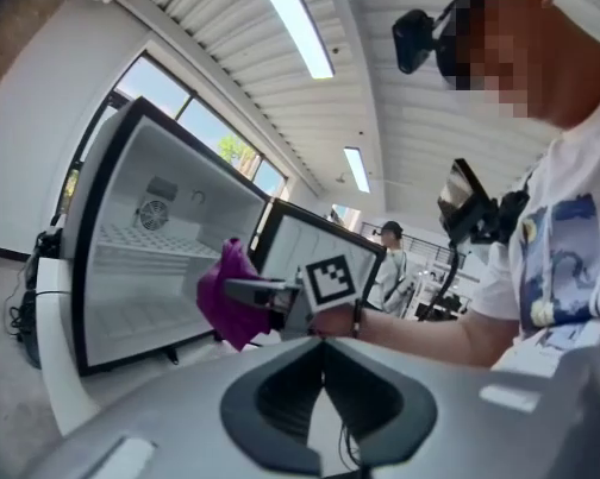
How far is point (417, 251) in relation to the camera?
136.94 inches

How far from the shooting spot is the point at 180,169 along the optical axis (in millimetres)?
409

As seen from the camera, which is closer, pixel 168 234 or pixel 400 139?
pixel 168 234

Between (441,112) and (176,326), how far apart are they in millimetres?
2340

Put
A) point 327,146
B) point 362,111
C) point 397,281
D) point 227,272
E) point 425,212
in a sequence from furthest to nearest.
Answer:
1. point 425,212
2. point 327,146
3. point 362,111
4. point 397,281
5. point 227,272

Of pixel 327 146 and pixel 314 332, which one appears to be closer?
pixel 314 332

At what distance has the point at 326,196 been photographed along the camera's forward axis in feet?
14.16

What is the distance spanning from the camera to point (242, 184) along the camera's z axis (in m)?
0.40

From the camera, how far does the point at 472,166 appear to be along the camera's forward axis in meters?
1.56

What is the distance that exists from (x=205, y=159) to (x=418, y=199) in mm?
3584

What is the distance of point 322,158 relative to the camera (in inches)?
126.45

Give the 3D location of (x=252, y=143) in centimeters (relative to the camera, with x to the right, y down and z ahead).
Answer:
(-84.7, -170.1, 297.3)

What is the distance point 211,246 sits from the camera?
529mm

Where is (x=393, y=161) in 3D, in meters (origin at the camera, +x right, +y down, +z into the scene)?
(1.340, -1.181, 2.319)

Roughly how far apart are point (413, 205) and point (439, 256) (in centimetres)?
134.2

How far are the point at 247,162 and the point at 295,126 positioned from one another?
1085 mm

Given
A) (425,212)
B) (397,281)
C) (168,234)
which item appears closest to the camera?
(168,234)

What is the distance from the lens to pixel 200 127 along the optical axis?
2213 mm

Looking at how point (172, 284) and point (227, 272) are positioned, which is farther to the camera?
point (172, 284)

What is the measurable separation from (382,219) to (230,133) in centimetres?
352.5

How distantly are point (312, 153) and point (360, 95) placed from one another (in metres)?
1.69

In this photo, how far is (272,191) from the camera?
381.6 centimetres

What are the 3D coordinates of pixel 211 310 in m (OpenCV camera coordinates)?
(-0.131, 0.101, 0.238)
